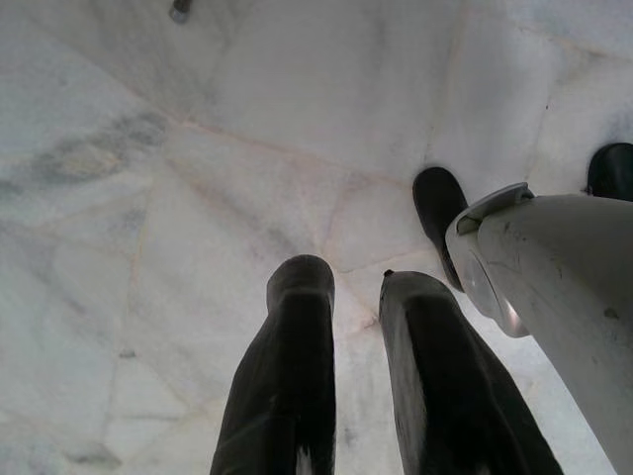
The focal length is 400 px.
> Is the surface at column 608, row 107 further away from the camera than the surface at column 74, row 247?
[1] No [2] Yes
1
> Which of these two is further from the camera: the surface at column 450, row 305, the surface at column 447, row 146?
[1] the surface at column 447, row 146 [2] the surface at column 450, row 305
1
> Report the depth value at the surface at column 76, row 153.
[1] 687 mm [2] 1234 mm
1
